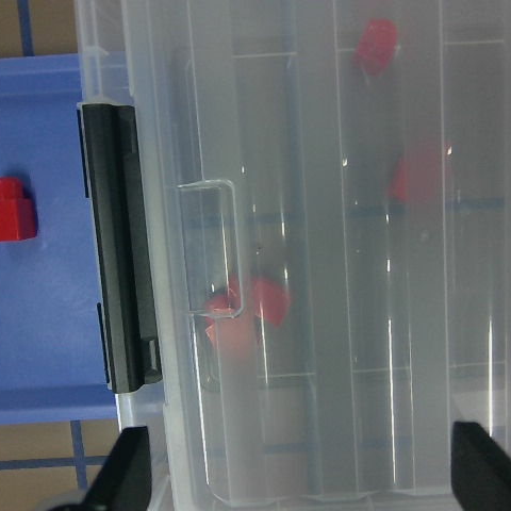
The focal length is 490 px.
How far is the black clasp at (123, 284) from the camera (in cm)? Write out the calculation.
Real size ≈ 16.5 cm
Edge pixels: (105, 103), (134, 390)
Size in the image = √((134 - 105)² + (390 - 103)²) = 288 px
Distance from the camera = focal length · real size / size in the image = 490 · 16.5 / 288 = 28.1 cm
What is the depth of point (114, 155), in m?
0.28
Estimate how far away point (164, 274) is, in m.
0.30
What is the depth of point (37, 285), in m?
0.46
